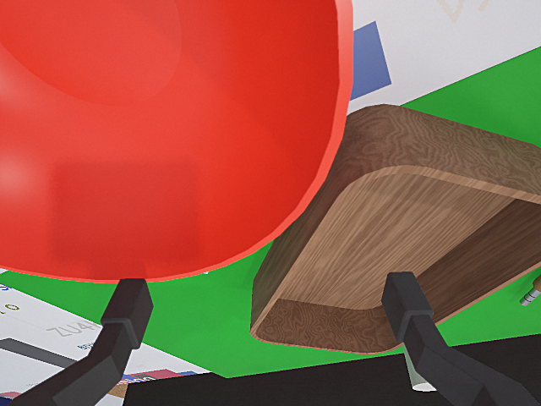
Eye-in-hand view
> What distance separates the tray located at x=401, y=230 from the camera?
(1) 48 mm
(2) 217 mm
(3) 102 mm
2
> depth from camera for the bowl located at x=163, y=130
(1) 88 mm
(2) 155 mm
2
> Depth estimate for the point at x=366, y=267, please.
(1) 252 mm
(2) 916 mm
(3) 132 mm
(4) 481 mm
1
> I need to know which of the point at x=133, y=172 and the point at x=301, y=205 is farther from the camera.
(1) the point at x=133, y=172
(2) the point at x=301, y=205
1
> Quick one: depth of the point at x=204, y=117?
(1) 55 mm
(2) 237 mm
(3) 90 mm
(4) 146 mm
4
